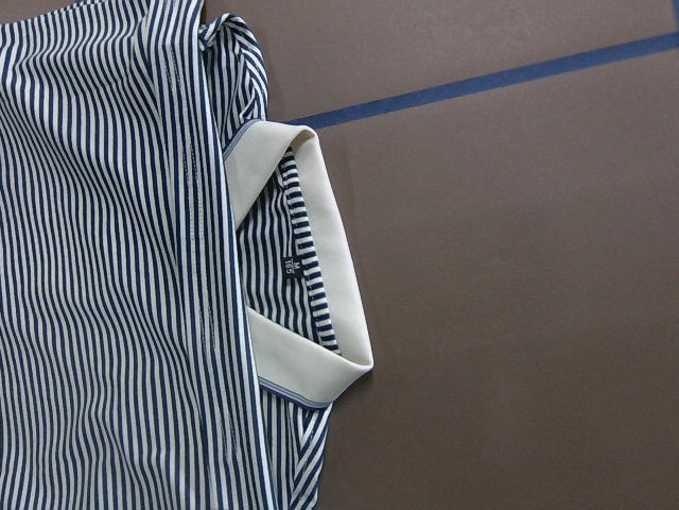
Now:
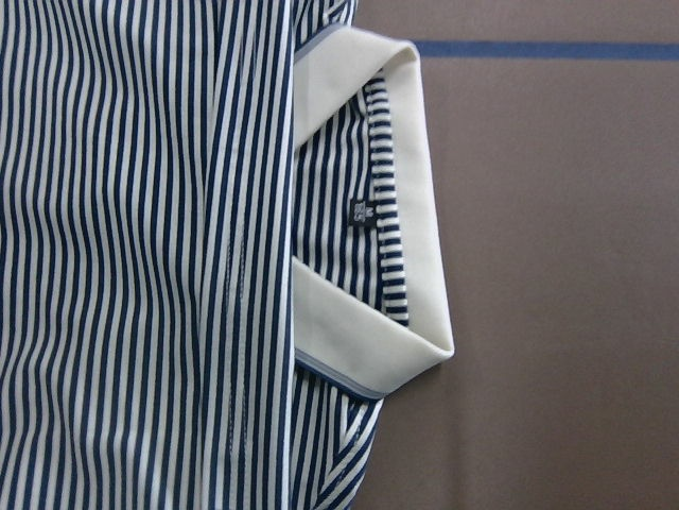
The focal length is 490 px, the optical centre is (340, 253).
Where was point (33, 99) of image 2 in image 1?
[58, 223]
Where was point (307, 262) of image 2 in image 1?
[261, 310]
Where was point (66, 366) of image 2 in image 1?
[113, 409]
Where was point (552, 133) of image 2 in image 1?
[439, 168]
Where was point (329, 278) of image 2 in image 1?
[278, 320]
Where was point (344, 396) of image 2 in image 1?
[299, 408]
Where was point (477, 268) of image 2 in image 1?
[391, 292]
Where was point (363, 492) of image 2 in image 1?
[328, 476]
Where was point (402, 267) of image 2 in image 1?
[326, 305]
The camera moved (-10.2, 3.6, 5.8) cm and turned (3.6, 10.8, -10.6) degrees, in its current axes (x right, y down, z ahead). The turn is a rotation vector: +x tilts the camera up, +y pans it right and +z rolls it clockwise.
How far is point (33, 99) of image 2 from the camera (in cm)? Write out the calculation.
Match in image 1: (58, 223)
Lens distortion: small
With the camera's turn undone = (58, 223) rotated by (-3.6, -10.8, 10.6) degrees = (-70, 184)
Parallax in x = -70 - 33 = -103 px
Pixels from centre = -70 - 340 = -410 px
Depth = (focal length * move right - pixels from centre * move ahead) / parallax = (490 * (-10.2) - (-410) * 5.8) / (-103) = (-4998 - (-2378)) / (-103) = -2620 / (-103) = 25.4 cm
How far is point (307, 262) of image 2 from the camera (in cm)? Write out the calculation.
Match in image 1: (261, 310)
Lens distortion: small
With the camera's turn undone = (261, 310) rotated by (-3.6, -10.8, 10.6) degrees = (148, 320)
Parallax in x = 148 - 307 = -159 px
Pixels from centre = 148 - 340 = -192 px
Depth = (focal length * move right - pixels from centre * move ahead) / parallax = (490 * (-10.2) - (-192) * 5.8) / (-159) = (-4998 - (-1113.6)) / (-159) = -3884.4 / (-159) = 24.4 cm
